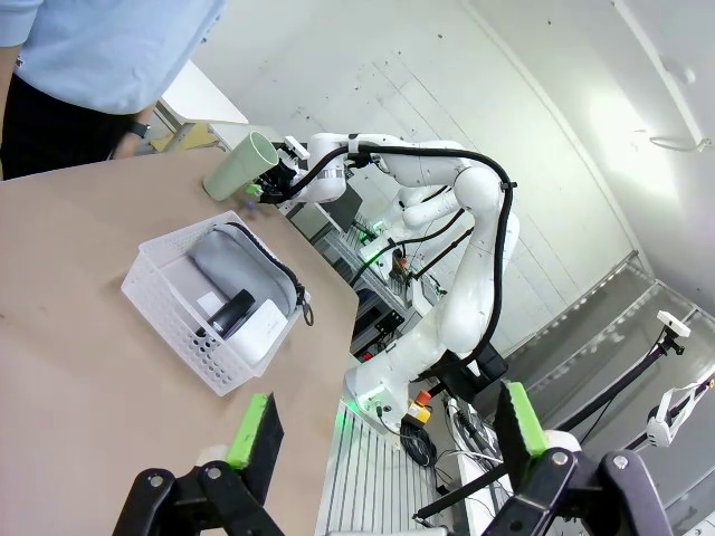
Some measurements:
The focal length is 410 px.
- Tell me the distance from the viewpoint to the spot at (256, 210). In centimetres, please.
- Roughly 98.6 centimetres.
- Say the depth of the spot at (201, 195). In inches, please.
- 31.5 inches.
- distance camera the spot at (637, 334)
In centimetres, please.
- 264.6 centimetres or so.
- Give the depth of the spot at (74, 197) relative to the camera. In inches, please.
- Depth: 18.5 inches.
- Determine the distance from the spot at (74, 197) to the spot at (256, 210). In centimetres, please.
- It's about 53.9 centimetres.
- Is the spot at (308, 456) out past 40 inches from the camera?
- No.
